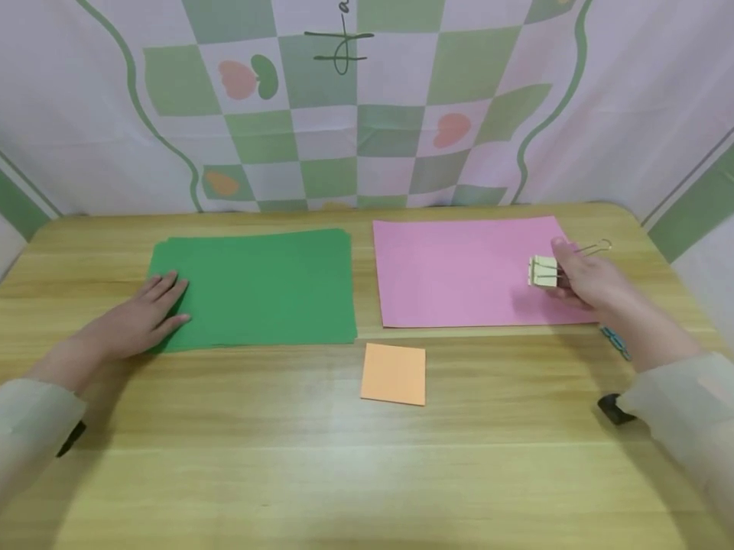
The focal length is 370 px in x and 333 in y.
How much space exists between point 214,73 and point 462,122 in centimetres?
30.9

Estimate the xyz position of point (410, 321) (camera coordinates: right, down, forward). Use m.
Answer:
(0.059, 0.070, 0.501)

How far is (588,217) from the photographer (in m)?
0.637

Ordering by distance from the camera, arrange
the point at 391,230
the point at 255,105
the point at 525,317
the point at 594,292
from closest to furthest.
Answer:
the point at 594,292 → the point at 255,105 → the point at 525,317 → the point at 391,230

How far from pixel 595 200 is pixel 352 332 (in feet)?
1.600

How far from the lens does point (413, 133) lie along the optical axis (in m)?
0.491

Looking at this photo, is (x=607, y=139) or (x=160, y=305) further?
(x=607, y=139)

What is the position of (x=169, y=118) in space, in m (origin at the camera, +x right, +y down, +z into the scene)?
(-0.253, -0.224, 0.452)

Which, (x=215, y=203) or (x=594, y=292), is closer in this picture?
(x=594, y=292)

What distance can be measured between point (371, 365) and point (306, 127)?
35.3cm

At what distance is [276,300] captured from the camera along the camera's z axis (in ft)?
1.668

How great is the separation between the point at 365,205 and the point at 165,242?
0.339 metres

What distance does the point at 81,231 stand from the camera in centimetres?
57.9

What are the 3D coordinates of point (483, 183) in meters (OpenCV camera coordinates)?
(0.188, -0.165, 0.605)

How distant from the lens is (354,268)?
0.550 m

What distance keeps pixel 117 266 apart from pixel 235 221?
198 millimetres

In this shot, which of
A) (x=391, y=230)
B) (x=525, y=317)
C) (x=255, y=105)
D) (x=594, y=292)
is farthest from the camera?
(x=391, y=230)

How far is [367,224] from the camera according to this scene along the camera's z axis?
603mm

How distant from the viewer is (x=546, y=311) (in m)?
0.516

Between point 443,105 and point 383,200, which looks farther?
point 383,200

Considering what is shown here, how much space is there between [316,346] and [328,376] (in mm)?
46

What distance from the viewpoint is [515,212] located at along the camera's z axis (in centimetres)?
63.5

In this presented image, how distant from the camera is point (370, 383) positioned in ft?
1.456
